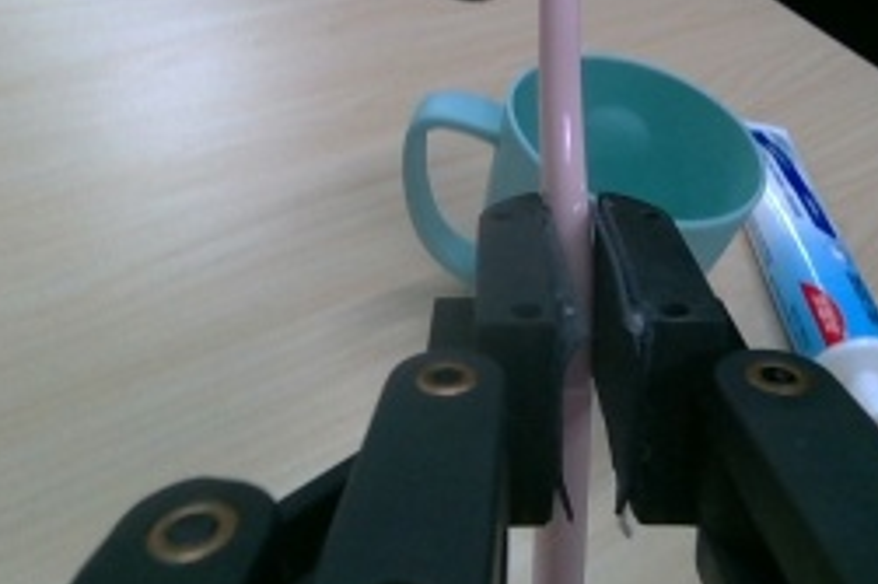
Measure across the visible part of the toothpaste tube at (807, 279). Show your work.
Real size ≈ 3.8 cm
Opposite edges: (774, 297), (851, 257)
Size in pixels = sqrt((851 - 774)^2 + (297 - 257)^2) = 87 px
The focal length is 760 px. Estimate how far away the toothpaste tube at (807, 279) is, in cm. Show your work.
Depth = focal length * real size / size in pixels = 760 * 3.8 / 87 = 33.2 cm
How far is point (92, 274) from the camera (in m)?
0.277
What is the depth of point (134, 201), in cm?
30.6
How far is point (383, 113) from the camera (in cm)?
38.5
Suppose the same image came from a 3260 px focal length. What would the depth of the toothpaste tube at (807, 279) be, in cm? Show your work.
Depth = focal length * real size / size in pixels = 3260 * 3.8 / 87 = 142.4 cm
